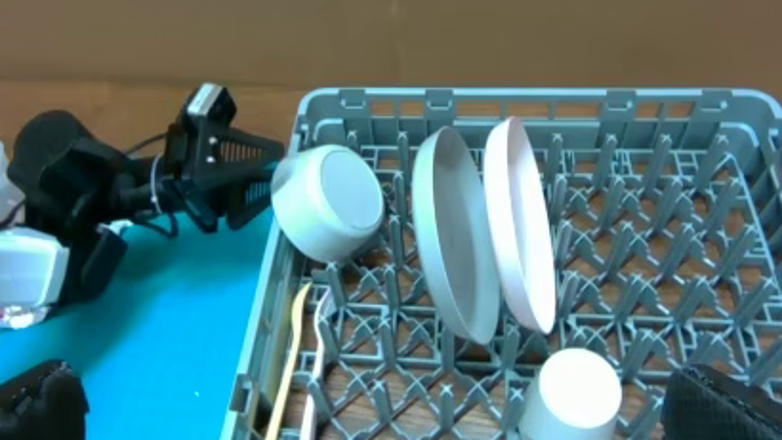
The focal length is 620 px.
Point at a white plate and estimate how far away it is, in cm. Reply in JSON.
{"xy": [464, 260], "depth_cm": 53.5}
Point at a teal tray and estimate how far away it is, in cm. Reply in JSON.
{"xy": [145, 341], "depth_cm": 61.9}
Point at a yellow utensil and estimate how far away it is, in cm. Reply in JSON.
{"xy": [298, 301], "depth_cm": 58.5}
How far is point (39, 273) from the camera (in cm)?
49.1
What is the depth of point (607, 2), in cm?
67.0
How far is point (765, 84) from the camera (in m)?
0.720
